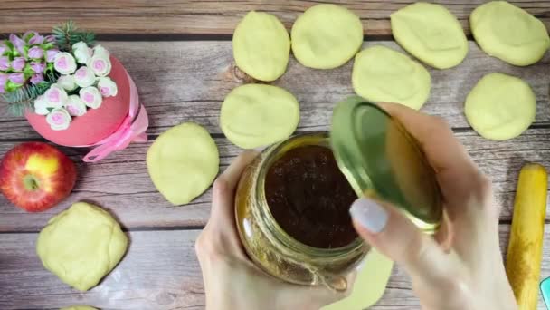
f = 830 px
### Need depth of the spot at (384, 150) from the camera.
0.501 m.

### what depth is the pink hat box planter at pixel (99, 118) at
0.693 m.

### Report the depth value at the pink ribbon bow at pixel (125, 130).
0.733 m.

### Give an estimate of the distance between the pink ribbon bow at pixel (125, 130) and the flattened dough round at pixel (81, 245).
0.116 m.

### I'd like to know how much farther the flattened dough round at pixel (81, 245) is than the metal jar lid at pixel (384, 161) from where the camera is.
0.261 m.

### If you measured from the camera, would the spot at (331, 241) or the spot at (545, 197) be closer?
The spot at (331, 241).

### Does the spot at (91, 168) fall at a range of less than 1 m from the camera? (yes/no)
Yes.

